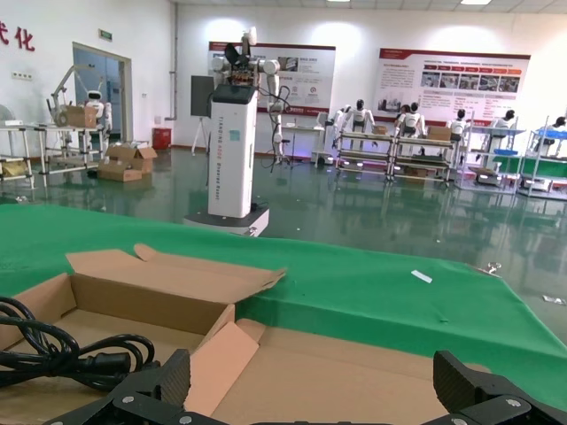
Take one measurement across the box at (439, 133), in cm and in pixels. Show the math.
True size ≈ 35.0 cm
Endpoints: (428, 132), (450, 134)
Apparent size = √((450 − 428)² + (134 − 132)²) = 22 px
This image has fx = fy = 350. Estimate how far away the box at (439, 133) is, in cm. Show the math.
Depth = focal length × true size / apparent size = 350 × 35.0 / 22 = 556.8 cm
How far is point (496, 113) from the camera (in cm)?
590.0
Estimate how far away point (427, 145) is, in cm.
569.8
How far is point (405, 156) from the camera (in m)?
5.886
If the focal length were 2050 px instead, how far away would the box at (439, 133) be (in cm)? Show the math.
Depth = focal length × true size / apparent size = 2050 × 35.0 / 22 = 3261.4 cm
